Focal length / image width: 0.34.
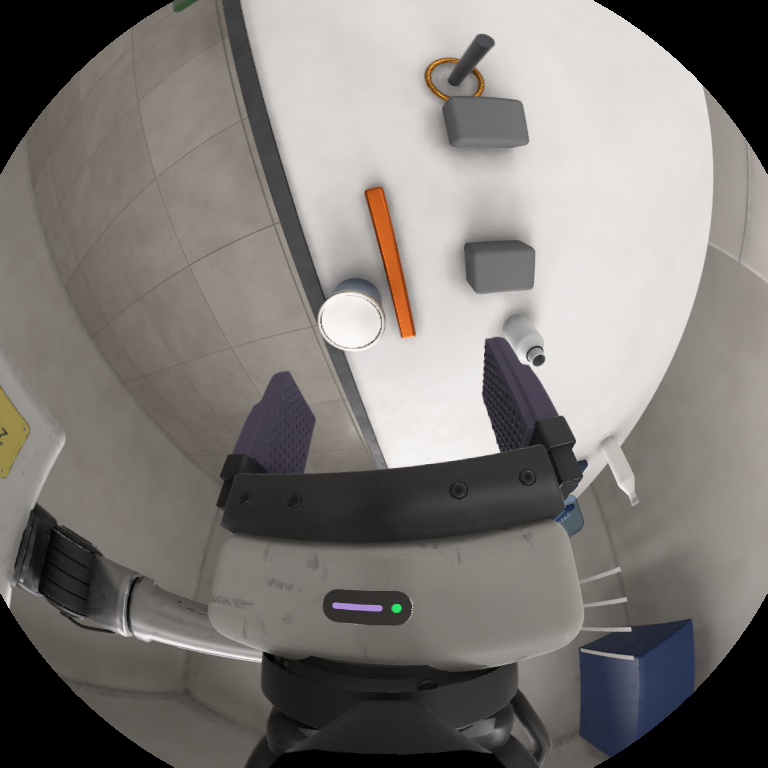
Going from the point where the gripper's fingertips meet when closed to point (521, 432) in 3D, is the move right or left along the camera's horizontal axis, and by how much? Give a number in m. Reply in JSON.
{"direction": "right", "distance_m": 0.043}

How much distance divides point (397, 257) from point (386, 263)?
0.019m

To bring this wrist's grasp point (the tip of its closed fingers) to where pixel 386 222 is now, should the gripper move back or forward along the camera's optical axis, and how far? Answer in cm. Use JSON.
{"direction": "forward", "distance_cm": 19.3}

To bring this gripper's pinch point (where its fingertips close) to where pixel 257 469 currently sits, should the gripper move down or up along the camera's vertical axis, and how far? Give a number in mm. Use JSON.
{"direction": "down", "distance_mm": 34}

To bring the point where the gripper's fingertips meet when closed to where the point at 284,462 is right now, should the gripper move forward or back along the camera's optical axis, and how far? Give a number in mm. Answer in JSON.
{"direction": "back", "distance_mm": 24}

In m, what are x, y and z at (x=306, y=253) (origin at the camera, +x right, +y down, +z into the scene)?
(-0.120, -0.202, 0.362)

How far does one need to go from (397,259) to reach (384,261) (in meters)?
0.020

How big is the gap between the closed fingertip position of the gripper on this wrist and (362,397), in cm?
45.5

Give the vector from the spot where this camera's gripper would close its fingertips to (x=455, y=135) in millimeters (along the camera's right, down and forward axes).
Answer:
(85, -304, 80)

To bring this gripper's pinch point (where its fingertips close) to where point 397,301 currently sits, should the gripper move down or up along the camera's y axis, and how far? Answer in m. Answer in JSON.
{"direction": "up", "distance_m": 0.133}

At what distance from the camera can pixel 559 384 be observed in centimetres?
54.9

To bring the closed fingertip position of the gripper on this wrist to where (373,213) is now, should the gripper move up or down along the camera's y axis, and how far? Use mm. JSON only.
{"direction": "up", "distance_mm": 238}

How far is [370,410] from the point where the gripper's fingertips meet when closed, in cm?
48.5

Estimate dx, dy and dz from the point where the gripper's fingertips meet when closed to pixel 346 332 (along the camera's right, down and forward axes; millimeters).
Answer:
(-58, -76, 252)

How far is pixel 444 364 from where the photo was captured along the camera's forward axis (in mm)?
518

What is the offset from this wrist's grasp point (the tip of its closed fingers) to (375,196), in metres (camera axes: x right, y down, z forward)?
(-0.015, -0.257, 0.167)

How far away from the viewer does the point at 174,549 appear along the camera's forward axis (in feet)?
6.172

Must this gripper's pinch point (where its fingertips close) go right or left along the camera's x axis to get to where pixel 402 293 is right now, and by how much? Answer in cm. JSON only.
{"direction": "right", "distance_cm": 2.6}

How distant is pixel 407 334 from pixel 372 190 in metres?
0.246

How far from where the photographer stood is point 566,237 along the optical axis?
32.4 cm
